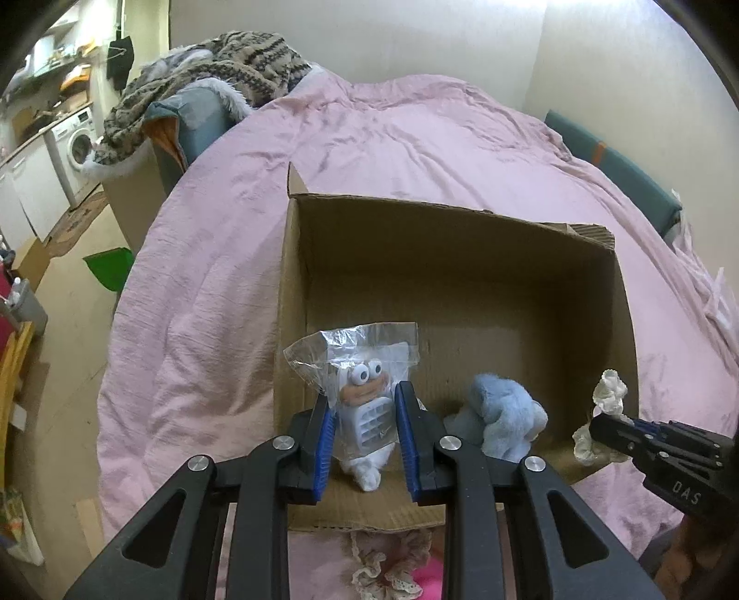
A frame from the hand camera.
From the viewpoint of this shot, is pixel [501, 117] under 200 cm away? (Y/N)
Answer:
Y
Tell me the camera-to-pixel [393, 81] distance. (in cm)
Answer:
104.3 cm
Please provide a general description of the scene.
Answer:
An open cardboard box containing soft toys rests on a surface covered with pink fabric, and a gripper holds a clear plastic bag with an item inside above the box. A second gripper at the right holds a crumpled, pale item. A room with cabinets and household items is visible in the background on the left.
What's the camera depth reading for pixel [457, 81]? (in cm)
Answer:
102.4 cm
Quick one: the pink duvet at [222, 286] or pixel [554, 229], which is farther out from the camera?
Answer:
the pink duvet at [222, 286]
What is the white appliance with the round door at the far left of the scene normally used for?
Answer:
It is normally used for washing clothes.
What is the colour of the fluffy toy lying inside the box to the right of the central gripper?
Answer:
The fluffy toy is light blue.
